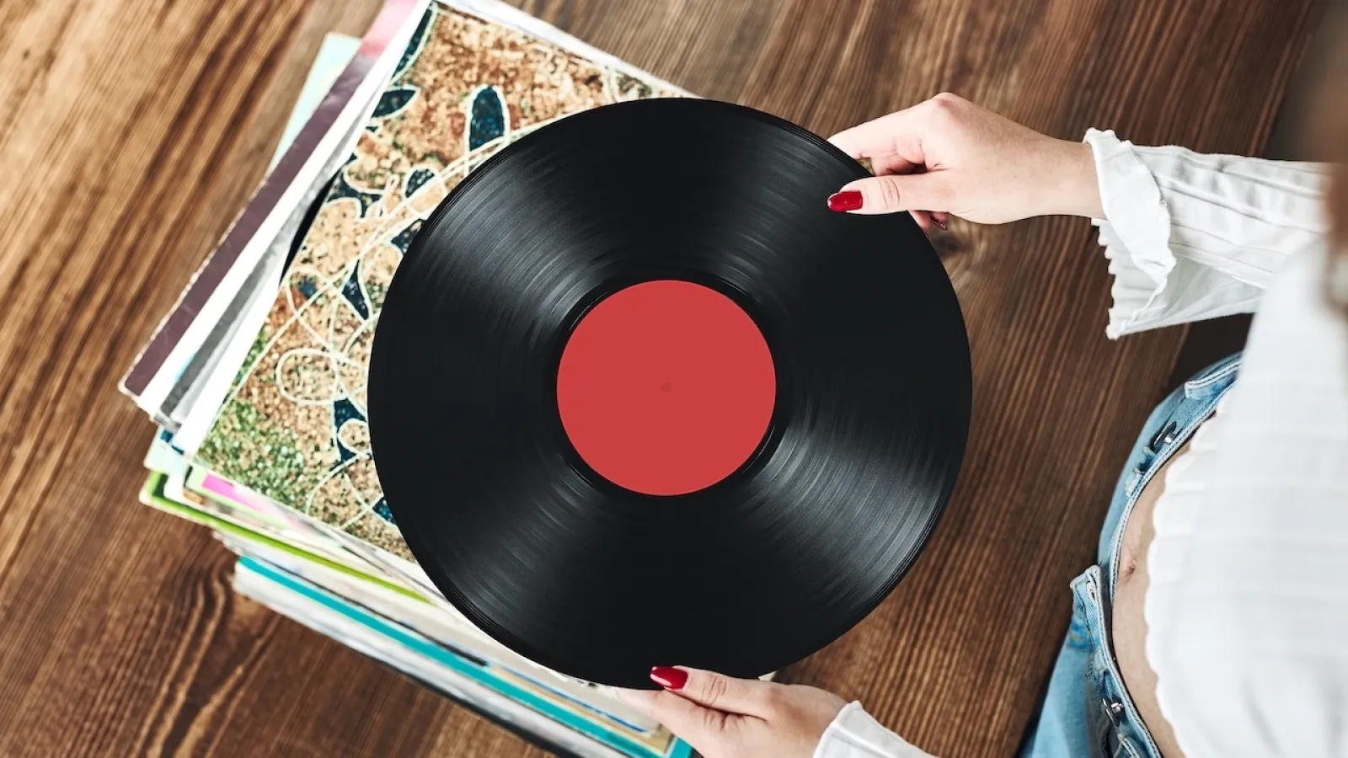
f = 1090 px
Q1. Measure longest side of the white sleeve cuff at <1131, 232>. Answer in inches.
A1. Approximately 4.1 in.

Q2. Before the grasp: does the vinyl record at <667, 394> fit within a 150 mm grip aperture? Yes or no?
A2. no

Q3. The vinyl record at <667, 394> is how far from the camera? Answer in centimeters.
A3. 57.0 cm or so.

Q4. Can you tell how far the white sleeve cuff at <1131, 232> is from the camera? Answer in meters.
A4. The depth is 0.570 m.

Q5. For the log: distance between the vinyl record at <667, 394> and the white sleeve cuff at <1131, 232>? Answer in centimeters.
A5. Around 25.8 cm.

